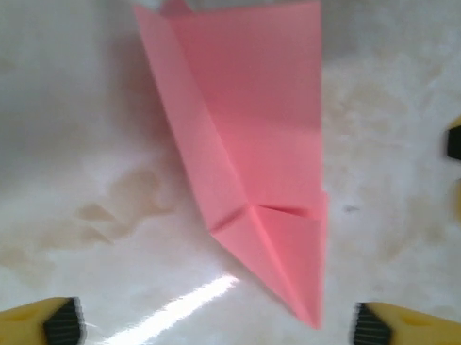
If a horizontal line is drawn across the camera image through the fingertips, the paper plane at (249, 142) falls above it.
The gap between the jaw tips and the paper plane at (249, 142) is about 11cm.
